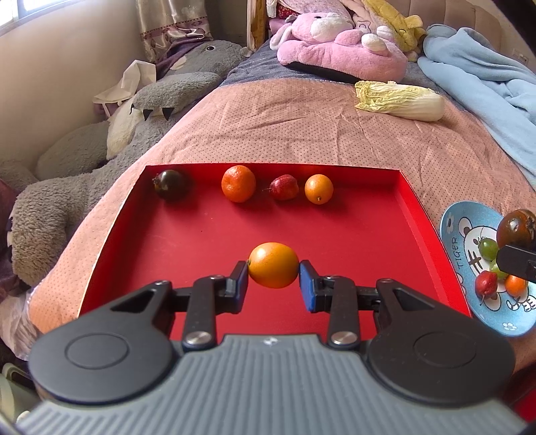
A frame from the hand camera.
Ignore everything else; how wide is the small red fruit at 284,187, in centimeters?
About 3.3 centimeters.
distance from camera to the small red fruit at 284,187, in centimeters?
It's roughly 27.8 centimeters from the lens.
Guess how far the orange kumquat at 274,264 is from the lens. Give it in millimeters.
The camera is 142 millimeters from the orange kumquat at 274,264.
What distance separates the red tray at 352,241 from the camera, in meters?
It's roughly 0.256 meters from the lens.
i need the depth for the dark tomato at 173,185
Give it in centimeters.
Close to 26.8 centimeters.
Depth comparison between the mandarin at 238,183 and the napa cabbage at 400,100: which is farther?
The more distant is the napa cabbage.
